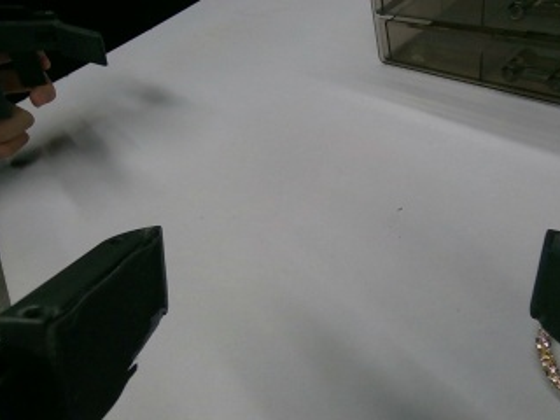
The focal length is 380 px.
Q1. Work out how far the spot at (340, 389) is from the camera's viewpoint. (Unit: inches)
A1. 5.8 in

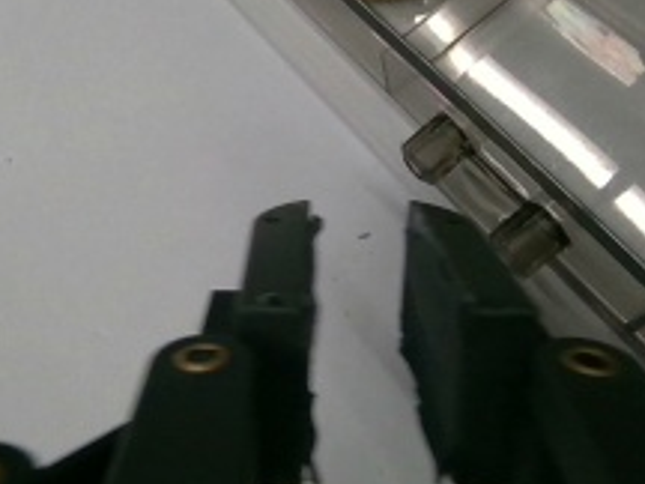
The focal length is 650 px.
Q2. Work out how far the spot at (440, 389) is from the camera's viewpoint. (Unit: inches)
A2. 3.1 in

